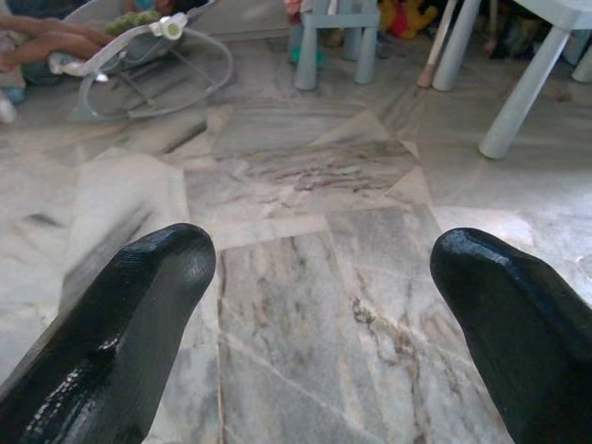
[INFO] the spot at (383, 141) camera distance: 129 cm
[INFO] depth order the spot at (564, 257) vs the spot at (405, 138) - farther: The spot at (405, 138)
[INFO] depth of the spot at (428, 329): 85 cm
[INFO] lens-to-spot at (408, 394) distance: 76 cm
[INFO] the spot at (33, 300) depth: 87 cm
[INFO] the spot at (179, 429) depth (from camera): 71 cm
